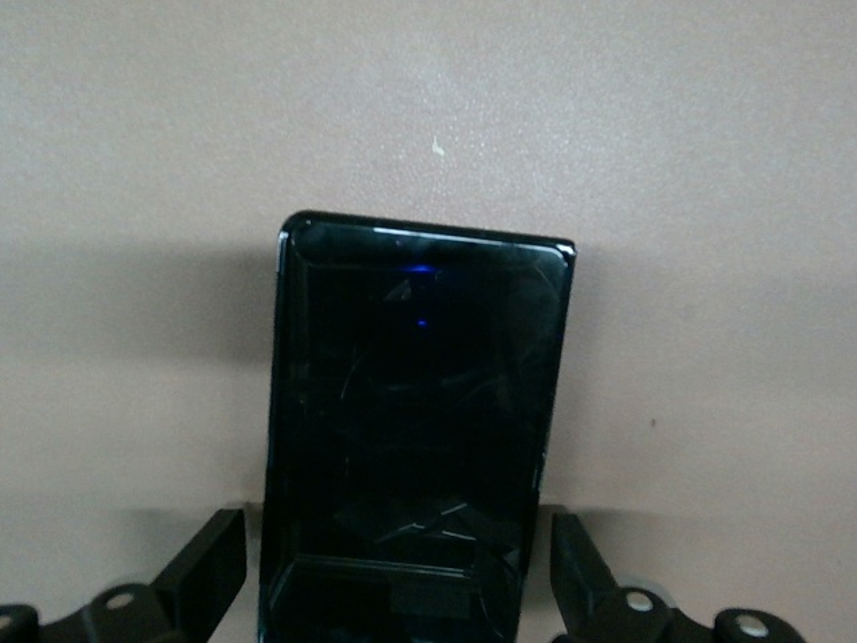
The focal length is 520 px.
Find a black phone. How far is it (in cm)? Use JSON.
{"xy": [418, 334], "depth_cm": 12.3}
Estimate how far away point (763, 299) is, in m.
0.134
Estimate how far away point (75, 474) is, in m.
0.140
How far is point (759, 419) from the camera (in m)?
0.140
